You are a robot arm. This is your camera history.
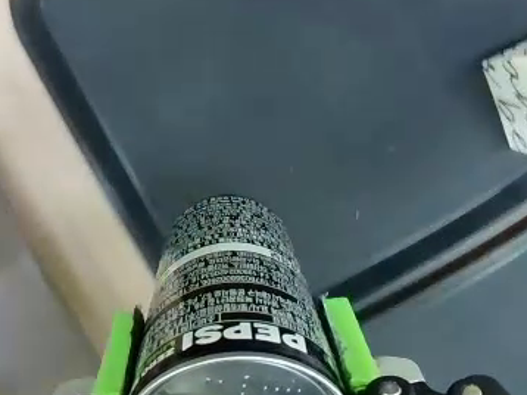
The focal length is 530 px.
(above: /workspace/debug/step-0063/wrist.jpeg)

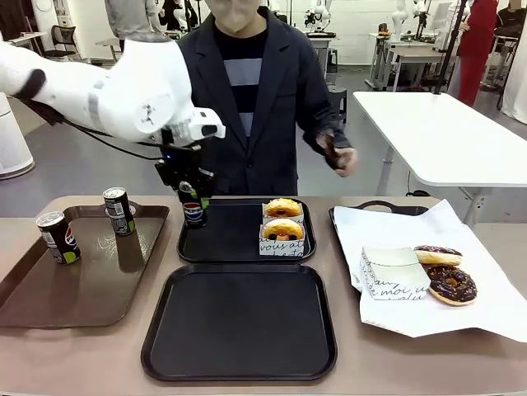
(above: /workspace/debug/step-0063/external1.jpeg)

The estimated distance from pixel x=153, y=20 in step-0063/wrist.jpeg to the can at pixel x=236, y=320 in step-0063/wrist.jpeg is 19.2 cm.
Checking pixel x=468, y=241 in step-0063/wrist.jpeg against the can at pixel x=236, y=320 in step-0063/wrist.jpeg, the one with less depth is the can at pixel x=236, y=320 in step-0063/wrist.jpeg.
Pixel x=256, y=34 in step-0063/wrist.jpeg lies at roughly 26.4 cm from the camera.
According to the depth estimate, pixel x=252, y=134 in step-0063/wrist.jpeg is 27.5 cm from the camera.
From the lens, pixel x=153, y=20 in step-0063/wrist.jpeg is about 26.0 cm away.
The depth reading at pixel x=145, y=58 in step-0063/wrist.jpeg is 26.4 cm.
